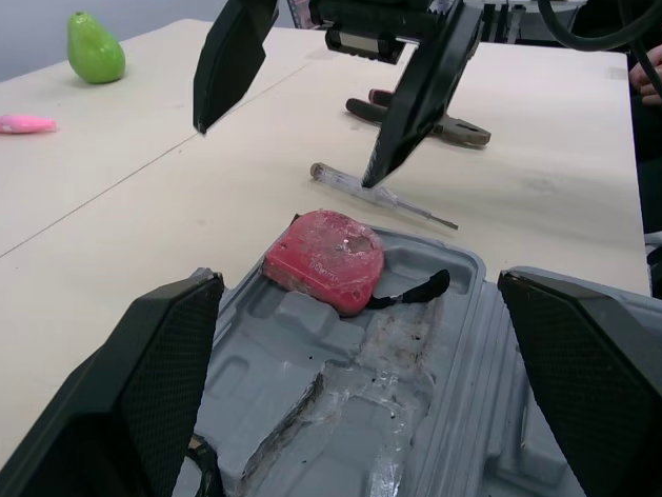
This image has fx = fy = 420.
Operator: If I'm looking through this camera, how far away is the pliers located at x=470, y=133? Answer in a sentence.
Robot: In this image, the depth of the pliers located at x=470, y=133 is roughly 36.6 cm.
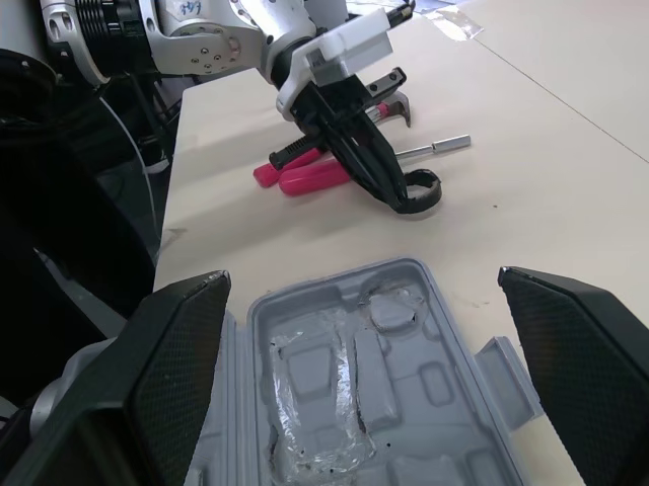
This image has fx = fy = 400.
Operator: If I'm looking through this camera, how far away is the thin metal rod located at x=436, y=148? Answer in a sentence.
Robot: In this image, the depth of the thin metal rod located at x=436, y=148 is roughly 35.2 cm.
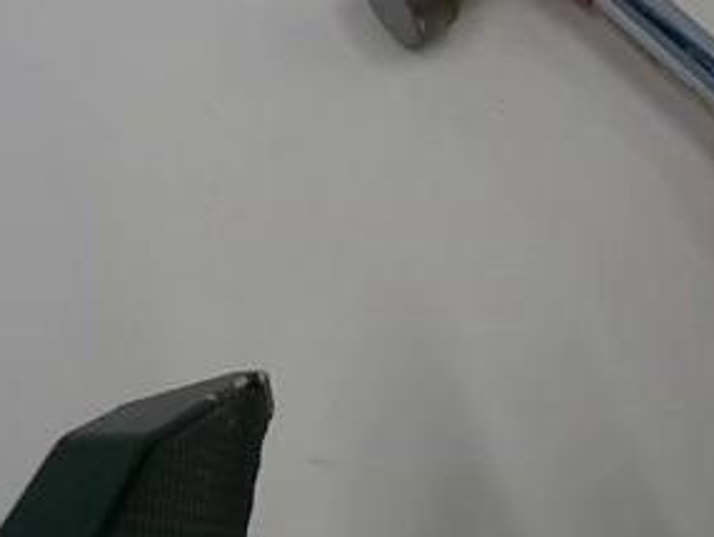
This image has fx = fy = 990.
Operator: If I'm looking through this camera, how far away is the spot at pixel x=168, y=413? Answer in a sentence.
Robot: In this image, the depth of the spot at pixel x=168, y=413 is roughly 8.3 cm.
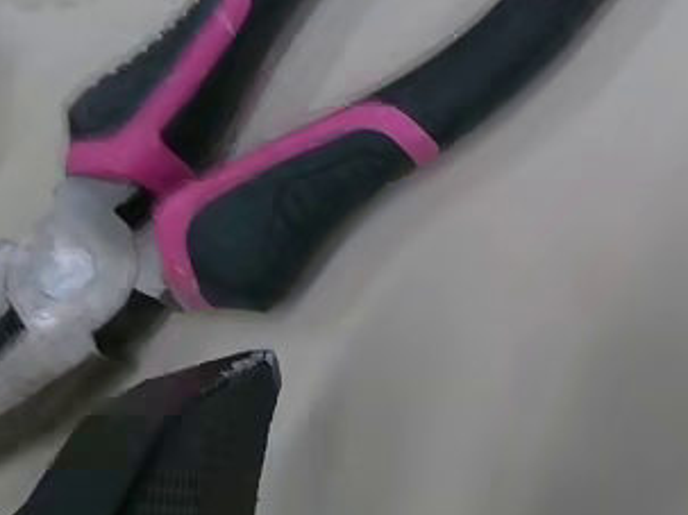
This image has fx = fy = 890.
Operator: If I'm looking through this camera, how far away is the spot at pixel x=80, y=364? Answer in a sentence.
Robot: In this image, the depth of the spot at pixel x=80, y=364 is roughly 13.9 cm.
